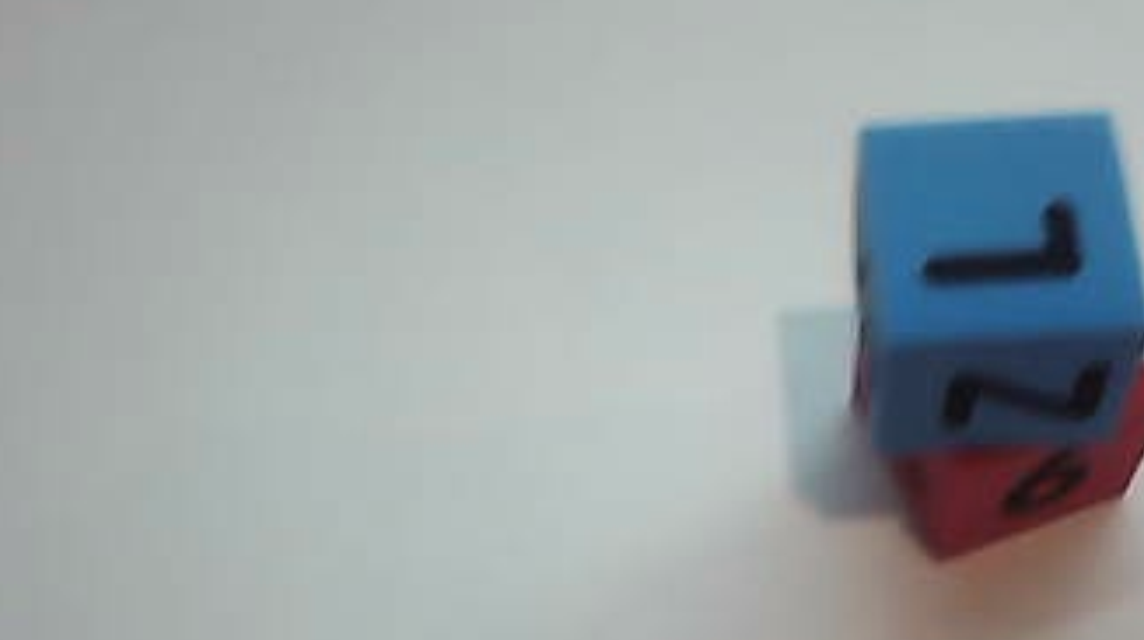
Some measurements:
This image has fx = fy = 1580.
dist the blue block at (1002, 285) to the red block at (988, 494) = 7 cm
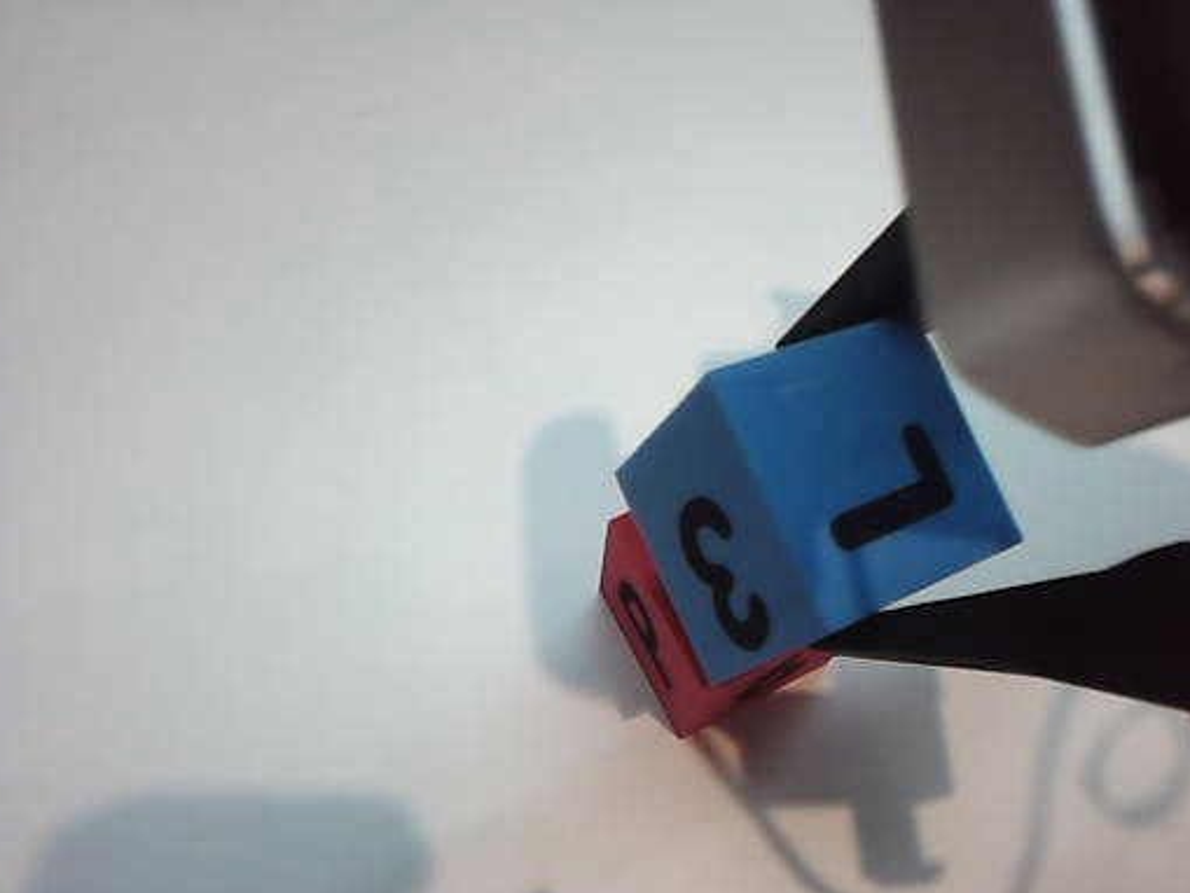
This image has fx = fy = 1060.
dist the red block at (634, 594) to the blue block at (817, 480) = 10 cm
